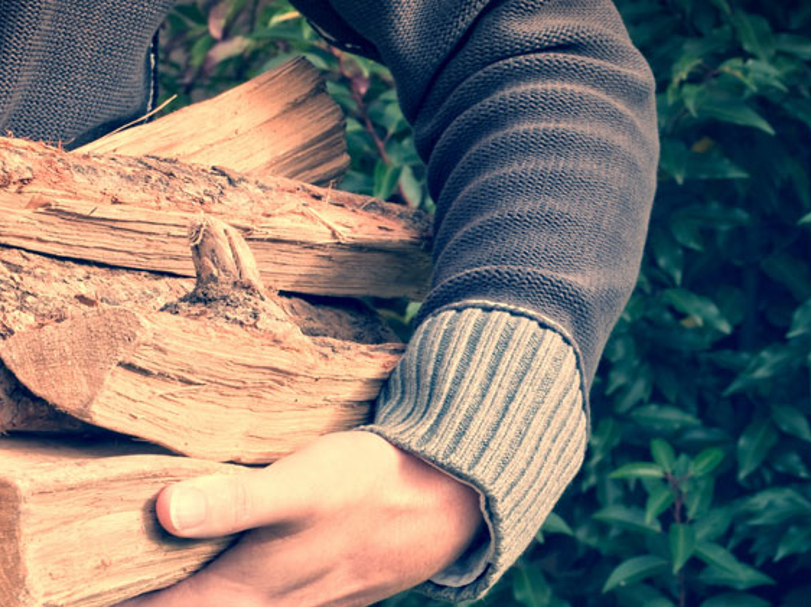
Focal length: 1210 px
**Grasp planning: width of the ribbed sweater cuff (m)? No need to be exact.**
about 0.09 m

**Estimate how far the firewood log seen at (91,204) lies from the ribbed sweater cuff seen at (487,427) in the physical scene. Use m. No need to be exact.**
about 0.18 m

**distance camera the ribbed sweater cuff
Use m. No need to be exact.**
about 0.48 m

